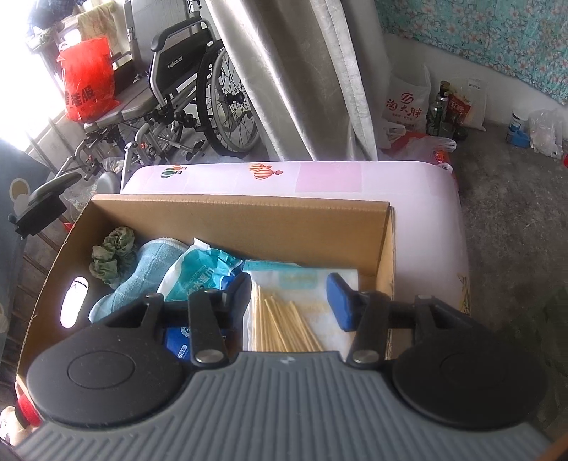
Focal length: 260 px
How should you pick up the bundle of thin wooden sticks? Grip the clear wrapping around them gently and lift slowly so the sticks don't snap or spill out.
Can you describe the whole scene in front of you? My gripper is over an open cardboard box holding cloths, plastic packs and a bundle of thin wooden sticks, and the box rests on a pale pink surface. Behind it are a wheelchair with a red bag on it and a hanging grey curtain. Some plastic bags and bottles sit on the floor against the wall.
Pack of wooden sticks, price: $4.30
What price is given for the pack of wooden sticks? $4.30
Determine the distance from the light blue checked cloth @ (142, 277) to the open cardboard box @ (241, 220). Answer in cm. Approximately 14.5 centimeters
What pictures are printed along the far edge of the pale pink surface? Colourful hot-air balloons are printed there.
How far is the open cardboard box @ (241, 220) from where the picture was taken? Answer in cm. Approximately 23.2 centimeters
